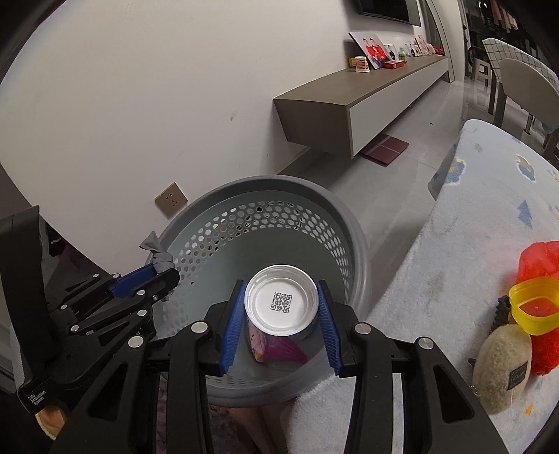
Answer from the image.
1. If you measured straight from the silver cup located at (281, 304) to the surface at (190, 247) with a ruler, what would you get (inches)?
Looks like 8.9 in.
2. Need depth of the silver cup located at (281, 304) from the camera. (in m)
Somewhere near 0.120 m.
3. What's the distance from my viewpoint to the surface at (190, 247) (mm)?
The camera is 300 mm from the surface at (190, 247).
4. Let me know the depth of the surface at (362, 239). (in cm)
The camera is 18.1 cm from the surface at (362, 239).
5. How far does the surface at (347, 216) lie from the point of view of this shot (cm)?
Maybe 19.9 cm.
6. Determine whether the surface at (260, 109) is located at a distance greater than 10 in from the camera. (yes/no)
Yes.
